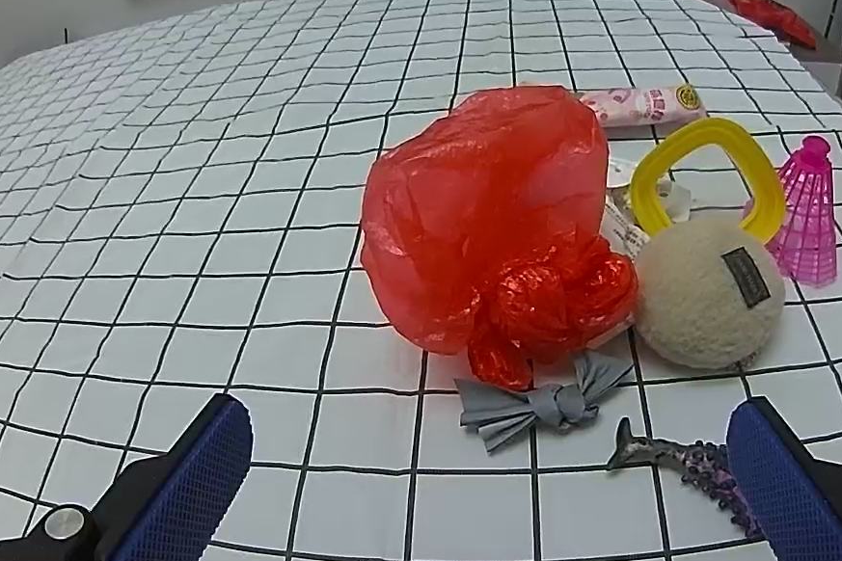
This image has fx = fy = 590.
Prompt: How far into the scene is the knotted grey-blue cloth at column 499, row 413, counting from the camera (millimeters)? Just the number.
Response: 219

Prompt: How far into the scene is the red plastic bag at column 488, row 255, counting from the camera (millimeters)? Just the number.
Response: 211

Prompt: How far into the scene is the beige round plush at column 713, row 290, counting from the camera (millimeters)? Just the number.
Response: 219

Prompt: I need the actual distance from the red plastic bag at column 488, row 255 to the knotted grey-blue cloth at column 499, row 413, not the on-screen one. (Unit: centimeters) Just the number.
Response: 6.1

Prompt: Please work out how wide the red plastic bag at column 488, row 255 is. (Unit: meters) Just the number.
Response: 0.099

